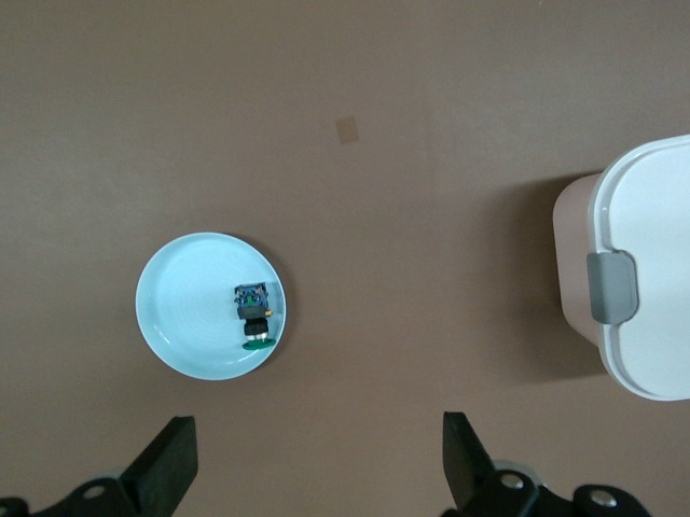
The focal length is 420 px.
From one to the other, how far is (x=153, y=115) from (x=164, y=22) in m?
0.108

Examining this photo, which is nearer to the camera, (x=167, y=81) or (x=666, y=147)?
(x=666, y=147)

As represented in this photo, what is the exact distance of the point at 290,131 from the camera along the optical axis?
19.60 inches

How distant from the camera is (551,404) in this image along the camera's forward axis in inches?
21.21

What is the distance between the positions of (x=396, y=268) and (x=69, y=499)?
1.441ft

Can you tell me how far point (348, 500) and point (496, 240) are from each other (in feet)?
1.294

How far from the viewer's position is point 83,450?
0.553m

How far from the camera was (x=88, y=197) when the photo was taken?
0.510 m

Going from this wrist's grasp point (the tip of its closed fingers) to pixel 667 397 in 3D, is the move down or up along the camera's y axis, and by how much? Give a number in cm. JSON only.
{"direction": "down", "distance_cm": 6.2}

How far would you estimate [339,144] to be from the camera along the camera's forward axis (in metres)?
0.499

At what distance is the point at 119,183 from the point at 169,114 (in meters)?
0.105

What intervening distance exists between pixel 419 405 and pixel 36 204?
1.786 ft

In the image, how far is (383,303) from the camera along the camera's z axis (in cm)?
52.4

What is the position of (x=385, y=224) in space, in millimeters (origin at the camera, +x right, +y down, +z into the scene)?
(45, -47, 511)

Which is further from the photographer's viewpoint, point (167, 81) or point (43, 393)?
point (43, 393)

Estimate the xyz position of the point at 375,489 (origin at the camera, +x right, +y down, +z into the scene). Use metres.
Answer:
(0.037, 0.303, 0.556)

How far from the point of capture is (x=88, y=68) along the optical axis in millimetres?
491

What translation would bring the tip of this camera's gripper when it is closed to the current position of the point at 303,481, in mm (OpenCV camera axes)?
(-50, 231, 392)

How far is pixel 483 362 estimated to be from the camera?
533 mm

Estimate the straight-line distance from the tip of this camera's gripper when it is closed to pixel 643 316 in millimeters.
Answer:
339

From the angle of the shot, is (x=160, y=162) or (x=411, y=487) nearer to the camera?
(x=160, y=162)

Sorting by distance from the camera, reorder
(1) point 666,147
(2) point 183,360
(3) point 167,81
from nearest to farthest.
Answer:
1. (1) point 666,147
2. (3) point 167,81
3. (2) point 183,360

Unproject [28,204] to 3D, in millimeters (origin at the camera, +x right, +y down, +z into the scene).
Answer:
(-395, -73, 512)

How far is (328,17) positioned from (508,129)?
24.9cm

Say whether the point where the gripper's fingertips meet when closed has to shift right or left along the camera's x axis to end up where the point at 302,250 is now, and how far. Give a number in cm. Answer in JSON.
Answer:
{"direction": "left", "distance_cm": 4.6}

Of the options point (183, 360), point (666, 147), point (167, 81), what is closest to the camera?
point (666, 147)

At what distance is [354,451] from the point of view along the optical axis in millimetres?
550
